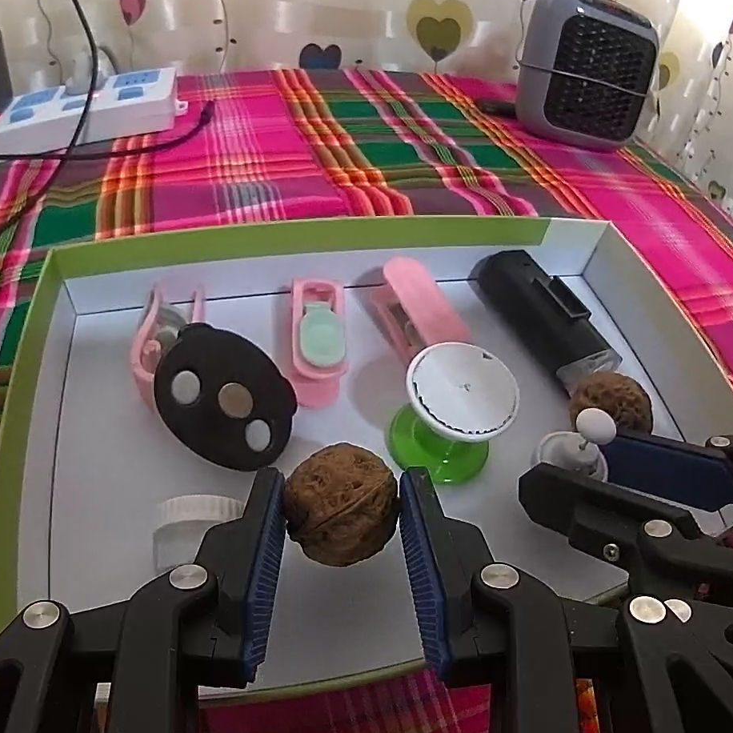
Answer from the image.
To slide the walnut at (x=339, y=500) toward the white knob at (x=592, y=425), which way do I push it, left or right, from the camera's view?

Right.

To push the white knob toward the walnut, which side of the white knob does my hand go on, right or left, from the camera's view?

Right.

